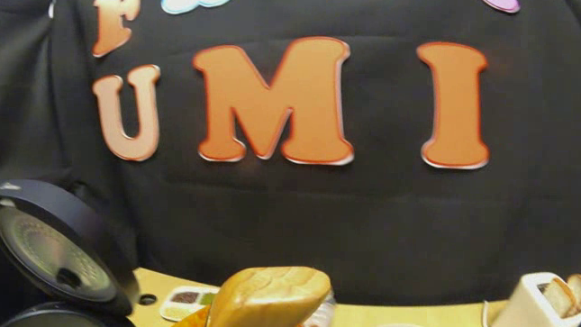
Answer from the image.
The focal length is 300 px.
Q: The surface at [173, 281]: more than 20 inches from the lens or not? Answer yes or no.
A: yes
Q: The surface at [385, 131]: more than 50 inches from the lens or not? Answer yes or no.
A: no
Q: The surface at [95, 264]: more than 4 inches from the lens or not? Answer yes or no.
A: yes
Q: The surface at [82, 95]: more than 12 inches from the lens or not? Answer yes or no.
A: yes
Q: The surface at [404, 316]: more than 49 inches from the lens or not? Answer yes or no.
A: no
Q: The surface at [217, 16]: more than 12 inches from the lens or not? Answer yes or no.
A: yes
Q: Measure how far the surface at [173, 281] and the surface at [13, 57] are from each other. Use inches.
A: 41.8
